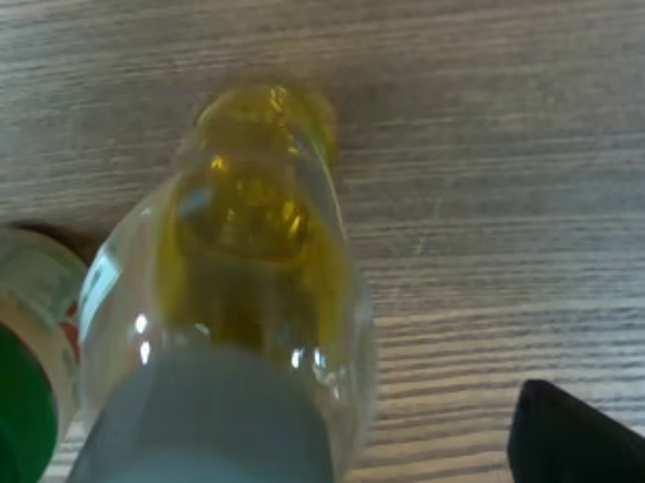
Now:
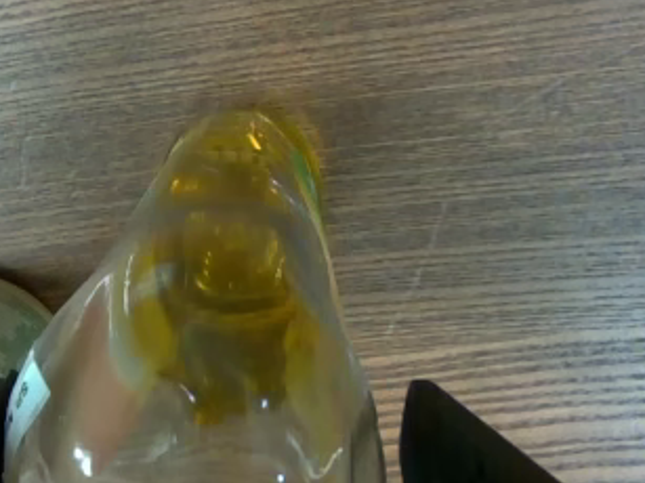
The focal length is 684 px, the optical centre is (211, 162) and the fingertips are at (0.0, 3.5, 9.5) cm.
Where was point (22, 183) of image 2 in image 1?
[66, 148]
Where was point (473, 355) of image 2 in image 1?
[470, 319]
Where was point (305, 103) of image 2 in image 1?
[325, 84]
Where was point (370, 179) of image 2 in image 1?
[381, 154]
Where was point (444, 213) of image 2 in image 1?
[447, 187]
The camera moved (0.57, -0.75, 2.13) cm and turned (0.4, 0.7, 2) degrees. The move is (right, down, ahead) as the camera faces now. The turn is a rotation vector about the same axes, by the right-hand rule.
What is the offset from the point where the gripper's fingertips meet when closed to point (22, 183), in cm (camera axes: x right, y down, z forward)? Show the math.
Match in image 1: (66, 148)
Lens distortion: small
With the camera's turn undone = (66, 148) rotated by (-0.4, -0.7, -2) degrees = (57, 158)
Disparity in x = 57 - 22 = 35 px
Pixels from centre = 57 - 211 = -154 px
Depth = (focal length × move right - pixels from centre × move ahead) / disparity = (684 × 0.57 - (-154) × 2.13) / 35 = (389.88 - (-328.02)) / 35 = 717.9 / 35 = 20.5 cm
Right of the camera = (x - centre x) × depth / focal length = (22 - 211) × 20.5 / 684 = -5.7 cm
Down from the camera = (y - centre y) × depth / focal length = (183 - 162) × 20.5 / 684 = 0.6 cm
From the fingertips = (right, down, depth) - fingertips = (-5.7, 0.6, 20.5) - (0.0, 3.5, 9.5) = (-5.7, -2.9, 11.0) cm
Between the fingers? no
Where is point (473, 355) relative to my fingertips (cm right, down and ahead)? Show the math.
Match in image 1: (470, 319)
Lens distortion: small
With the camera's turn undone = (470, 319) rotated by (-0.4, -0.7, -2) degrees = (466, 314)
Disparity in y = 314 - 355 = -41 px
Pixels from centre = 314 - 162 = 152 px
Depth = (focal length × move down - pixels from centre × move ahead) / disparity = (684 × (-0.75) - 152 × 2.13) / (-41) = (-513 - 323.76) / (-41) = -836.76 / (-41) = 20.4 cm
Right of the camera = (x - centre x) × depth / focal length = (473 - 211) × 20.4 / 684 = 7.8 cm
Down from the camera = (y - centre y) × depth / focal length = (355 - 162) × 20.4 / 684 = 5.8 cm
From the fingertips = (right, down, depth) - fingertips = (7.8, 5.8, 20.4) - (0.0, 3.5, 9.5) = (7.8, 2.3, 10.9) cm
Between the fingers? no
